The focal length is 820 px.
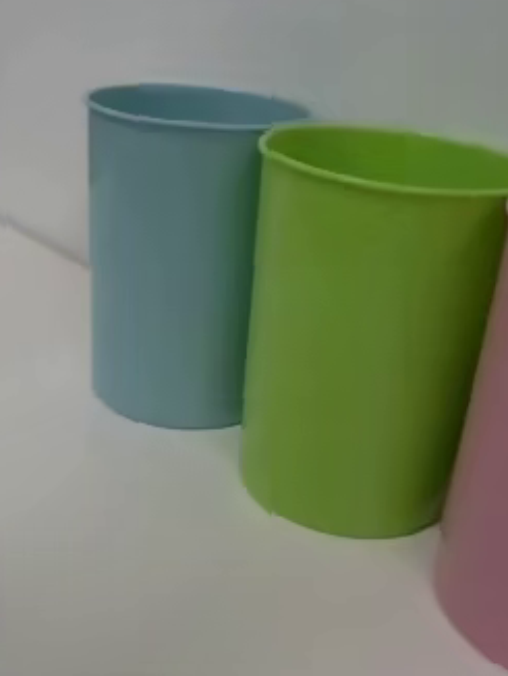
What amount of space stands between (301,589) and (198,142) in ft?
0.920

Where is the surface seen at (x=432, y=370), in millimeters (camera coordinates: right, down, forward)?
(100, 19, 463)

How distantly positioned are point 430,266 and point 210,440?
0.781 ft

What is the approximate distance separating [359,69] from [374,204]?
0.214m

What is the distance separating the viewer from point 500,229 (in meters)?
0.434

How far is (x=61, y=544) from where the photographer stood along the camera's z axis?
475 millimetres

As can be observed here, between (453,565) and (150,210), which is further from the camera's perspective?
(150,210)

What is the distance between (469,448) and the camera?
434 mm

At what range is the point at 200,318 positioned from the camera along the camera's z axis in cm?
57.2

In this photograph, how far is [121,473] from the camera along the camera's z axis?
1.803 feet

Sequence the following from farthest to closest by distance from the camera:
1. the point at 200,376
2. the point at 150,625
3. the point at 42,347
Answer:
the point at 42,347 > the point at 200,376 > the point at 150,625

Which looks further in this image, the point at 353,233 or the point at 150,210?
the point at 150,210

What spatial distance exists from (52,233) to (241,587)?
59.5 cm

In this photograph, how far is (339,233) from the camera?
43.6 cm

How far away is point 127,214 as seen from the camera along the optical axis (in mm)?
556

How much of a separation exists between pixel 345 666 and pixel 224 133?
1.058ft

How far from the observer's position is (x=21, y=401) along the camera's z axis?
24.68 inches

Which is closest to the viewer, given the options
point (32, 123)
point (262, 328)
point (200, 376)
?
point (262, 328)

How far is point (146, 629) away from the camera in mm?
419

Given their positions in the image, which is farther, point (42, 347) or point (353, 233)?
point (42, 347)

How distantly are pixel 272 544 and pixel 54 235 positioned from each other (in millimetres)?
559

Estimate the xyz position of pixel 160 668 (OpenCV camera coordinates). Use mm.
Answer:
(-46, 165, 394)

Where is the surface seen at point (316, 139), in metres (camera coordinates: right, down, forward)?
(0.040, -0.129, 0.548)
